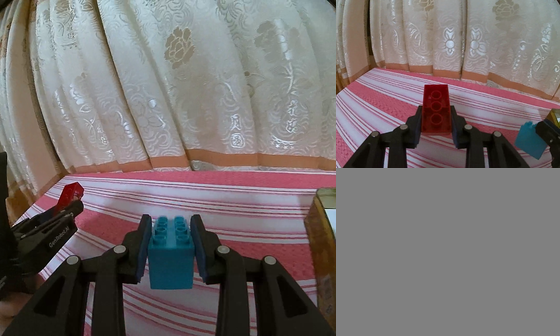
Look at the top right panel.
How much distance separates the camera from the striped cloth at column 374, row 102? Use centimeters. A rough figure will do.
The striped cloth at column 374, row 102 sits about 22 centimeters away.
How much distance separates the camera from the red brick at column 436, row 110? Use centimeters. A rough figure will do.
The red brick at column 436, row 110 sits about 10 centimeters away.
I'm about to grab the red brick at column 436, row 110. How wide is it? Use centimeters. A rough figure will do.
3 centimeters
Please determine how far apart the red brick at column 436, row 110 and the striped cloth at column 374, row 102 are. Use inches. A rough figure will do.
The distance is about 8 inches.
